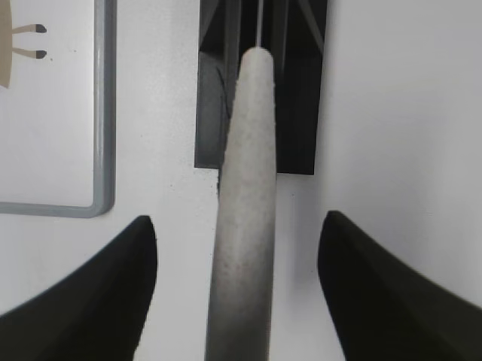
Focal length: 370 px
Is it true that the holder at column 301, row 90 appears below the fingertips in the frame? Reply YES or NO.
NO
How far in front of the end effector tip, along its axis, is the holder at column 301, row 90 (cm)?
About 13.0 cm
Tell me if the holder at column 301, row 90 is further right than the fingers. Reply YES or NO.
YES
